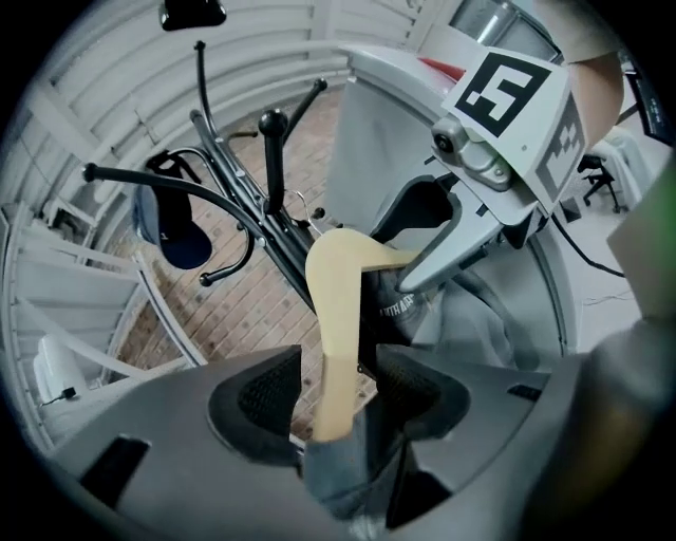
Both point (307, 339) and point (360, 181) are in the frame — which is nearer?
point (360, 181)

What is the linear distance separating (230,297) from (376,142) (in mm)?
730

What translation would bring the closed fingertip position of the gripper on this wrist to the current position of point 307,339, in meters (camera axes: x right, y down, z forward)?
(-0.141, 0.240, 0.510)

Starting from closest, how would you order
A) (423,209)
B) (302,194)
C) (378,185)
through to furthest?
(423,209), (378,185), (302,194)

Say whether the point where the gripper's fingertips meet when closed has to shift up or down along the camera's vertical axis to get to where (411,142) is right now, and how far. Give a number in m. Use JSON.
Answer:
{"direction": "up", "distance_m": 0.282}

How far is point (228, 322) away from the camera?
1.873 feet

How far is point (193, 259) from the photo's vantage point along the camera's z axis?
18.5cm

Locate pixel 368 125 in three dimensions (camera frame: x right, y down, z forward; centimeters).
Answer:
(5.6, -28.9, 25.3)

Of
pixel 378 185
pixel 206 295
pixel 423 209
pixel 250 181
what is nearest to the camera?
pixel 423 209

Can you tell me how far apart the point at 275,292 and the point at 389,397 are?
630 mm

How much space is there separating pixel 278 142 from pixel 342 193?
0.423m

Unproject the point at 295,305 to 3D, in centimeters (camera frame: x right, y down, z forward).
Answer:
(-18.5, 15.3, 63.6)

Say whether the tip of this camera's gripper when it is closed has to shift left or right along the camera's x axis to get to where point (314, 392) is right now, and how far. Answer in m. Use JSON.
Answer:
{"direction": "left", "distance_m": 0.119}

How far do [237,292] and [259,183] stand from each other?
0.543 metres

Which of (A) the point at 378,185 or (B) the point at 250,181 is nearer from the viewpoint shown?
(B) the point at 250,181

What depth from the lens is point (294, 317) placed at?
62.6cm

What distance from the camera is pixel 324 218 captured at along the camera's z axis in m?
0.715

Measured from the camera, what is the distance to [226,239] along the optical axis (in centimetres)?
62.7

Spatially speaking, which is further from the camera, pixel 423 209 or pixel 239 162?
pixel 239 162

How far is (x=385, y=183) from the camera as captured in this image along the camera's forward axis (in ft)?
1.125

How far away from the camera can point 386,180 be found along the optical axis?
33.4cm

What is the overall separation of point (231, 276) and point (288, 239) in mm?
584

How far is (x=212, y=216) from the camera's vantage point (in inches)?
24.80

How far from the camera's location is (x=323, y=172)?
77.7 cm

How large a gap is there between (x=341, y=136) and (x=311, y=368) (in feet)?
2.616

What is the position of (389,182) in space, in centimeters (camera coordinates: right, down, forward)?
(11.3, -20.0, 33.2)

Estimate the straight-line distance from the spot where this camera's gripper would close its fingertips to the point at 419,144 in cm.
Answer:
32.2
